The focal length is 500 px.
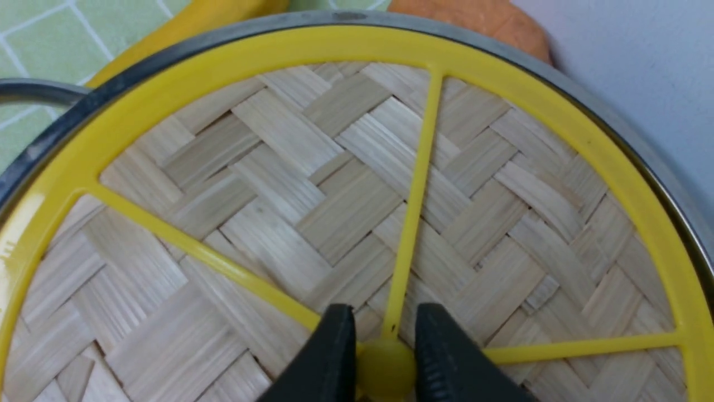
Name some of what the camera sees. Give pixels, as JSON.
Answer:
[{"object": "lid", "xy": [312, 212]}]

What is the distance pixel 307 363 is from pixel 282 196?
0.066 meters

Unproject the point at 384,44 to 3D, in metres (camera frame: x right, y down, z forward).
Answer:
(0.006, -0.055, 0.169)

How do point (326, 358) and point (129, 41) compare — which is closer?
point (326, 358)

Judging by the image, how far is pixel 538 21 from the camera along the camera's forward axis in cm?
23.4

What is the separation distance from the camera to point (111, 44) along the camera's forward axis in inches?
12.34

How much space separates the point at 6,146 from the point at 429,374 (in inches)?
11.41

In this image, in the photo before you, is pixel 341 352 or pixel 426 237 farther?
pixel 426 237

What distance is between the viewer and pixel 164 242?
0.443 feet

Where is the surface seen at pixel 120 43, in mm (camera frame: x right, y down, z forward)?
(-153, -103, 314)

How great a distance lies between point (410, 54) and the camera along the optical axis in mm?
169

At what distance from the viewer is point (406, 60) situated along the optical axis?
168mm

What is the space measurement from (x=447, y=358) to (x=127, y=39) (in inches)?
12.16

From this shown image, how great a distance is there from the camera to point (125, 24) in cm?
32.0

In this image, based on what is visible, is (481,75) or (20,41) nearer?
(481,75)

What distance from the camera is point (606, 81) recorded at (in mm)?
221

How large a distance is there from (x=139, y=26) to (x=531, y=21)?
0.237 metres

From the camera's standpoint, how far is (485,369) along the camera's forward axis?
0.085 meters
